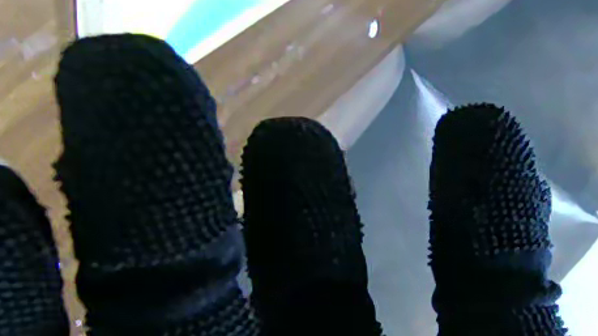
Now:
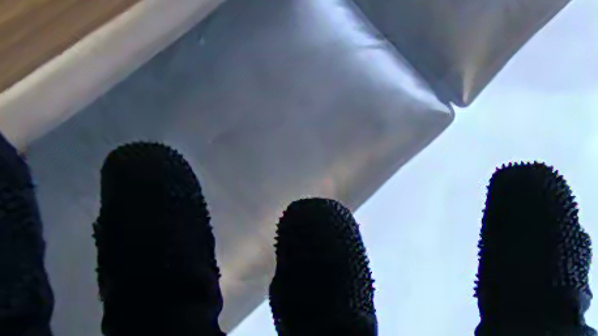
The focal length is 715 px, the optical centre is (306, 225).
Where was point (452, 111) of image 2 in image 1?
out of view
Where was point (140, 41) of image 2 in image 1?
hidden
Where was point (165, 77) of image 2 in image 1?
hidden
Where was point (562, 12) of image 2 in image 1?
out of view
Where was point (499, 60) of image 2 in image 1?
out of view
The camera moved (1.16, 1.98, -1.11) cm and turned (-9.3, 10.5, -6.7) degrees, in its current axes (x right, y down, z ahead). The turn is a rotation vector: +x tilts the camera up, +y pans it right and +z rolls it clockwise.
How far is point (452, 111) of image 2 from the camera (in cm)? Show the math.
In image 1: out of view, so can't triangulate
Depth ~ 66.3 cm
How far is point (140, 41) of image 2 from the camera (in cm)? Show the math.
In image 1: hidden, so can't triangulate
Depth ~ 51.6 cm
